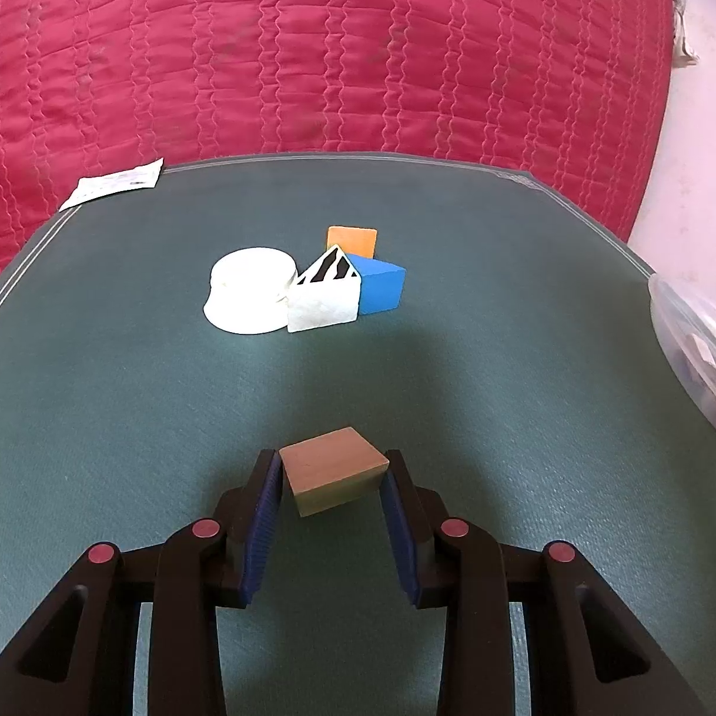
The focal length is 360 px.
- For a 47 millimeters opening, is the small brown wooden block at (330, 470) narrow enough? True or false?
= True.
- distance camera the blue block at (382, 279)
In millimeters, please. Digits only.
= 198
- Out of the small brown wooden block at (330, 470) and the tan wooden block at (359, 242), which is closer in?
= small brown wooden block
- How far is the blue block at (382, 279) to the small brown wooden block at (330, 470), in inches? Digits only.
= 5
